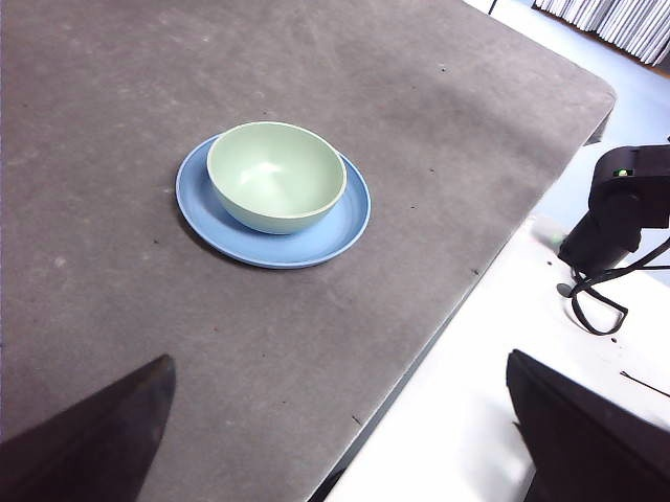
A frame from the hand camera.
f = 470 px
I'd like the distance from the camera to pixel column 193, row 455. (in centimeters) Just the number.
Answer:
34.4
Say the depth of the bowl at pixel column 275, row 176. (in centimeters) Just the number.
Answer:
52.8
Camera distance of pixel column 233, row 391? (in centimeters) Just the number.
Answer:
37.8
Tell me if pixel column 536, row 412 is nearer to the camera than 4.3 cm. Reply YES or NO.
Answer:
NO
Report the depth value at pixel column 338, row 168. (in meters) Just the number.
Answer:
0.497
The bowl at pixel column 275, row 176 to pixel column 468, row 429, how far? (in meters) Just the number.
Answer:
0.321
